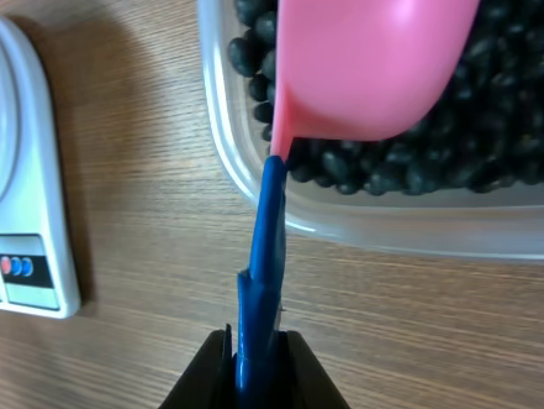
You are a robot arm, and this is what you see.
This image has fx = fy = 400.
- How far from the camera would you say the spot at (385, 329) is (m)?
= 0.18
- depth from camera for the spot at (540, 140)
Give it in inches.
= 4
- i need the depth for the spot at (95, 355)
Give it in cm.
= 28
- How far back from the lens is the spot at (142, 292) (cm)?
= 25
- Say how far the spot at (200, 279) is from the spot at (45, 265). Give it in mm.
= 116
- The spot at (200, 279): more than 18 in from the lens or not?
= no
